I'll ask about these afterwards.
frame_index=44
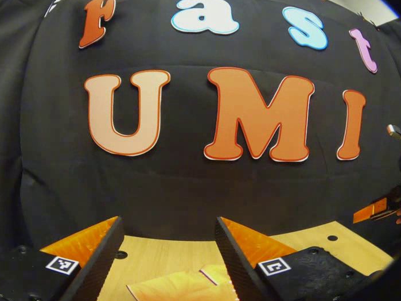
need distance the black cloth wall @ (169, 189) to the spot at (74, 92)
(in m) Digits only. 0.562
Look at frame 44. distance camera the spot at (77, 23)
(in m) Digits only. 0.511
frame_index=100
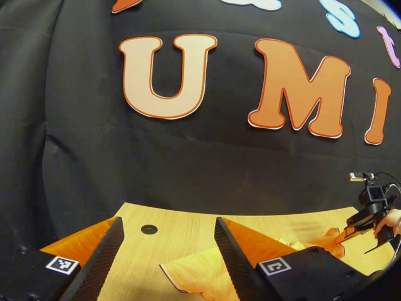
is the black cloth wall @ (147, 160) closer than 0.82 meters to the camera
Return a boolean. True
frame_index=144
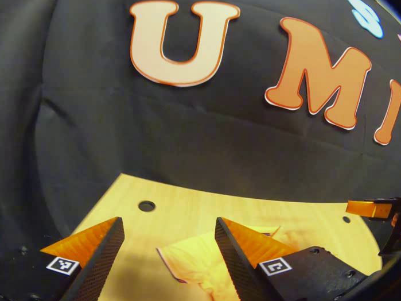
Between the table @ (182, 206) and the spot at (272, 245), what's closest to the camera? spot at (272, 245)
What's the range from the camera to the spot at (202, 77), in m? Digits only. 0.490
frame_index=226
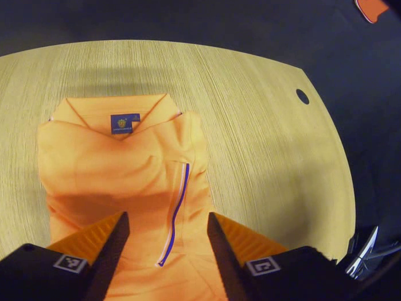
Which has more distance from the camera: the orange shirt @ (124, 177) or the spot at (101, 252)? orange shirt @ (124, 177)
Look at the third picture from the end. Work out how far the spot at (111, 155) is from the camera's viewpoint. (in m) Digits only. 0.641
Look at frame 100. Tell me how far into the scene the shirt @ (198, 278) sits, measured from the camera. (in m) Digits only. 0.350
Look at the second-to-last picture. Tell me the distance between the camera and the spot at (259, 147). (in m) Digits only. 0.566
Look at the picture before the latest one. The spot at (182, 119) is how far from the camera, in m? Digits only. 0.556
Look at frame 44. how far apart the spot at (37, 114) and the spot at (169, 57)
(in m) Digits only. 0.576
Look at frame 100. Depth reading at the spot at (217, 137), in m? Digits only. 0.587
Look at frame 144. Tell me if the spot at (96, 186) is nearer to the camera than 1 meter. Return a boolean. True
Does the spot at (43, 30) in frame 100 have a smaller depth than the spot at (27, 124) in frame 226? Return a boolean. False
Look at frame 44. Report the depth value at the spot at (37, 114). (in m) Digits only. 0.490
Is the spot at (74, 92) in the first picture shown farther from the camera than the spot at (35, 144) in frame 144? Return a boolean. True
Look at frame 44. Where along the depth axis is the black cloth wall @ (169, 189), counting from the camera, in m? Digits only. 0.596
